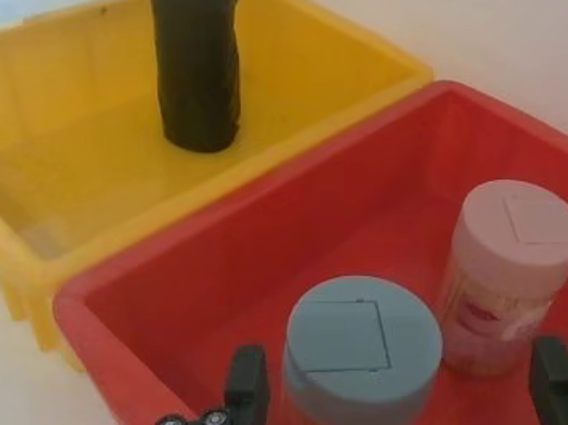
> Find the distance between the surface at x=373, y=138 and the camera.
32.8 cm.
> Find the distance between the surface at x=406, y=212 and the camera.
37.4 cm.
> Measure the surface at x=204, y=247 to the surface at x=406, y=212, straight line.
14.7 cm.
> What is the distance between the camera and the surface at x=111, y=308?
25.1 cm.
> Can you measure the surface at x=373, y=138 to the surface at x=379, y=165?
2.2 cm.
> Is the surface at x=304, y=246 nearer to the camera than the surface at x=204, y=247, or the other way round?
The surface at x=204, y=247.
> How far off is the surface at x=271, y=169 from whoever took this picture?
29.7 cm.
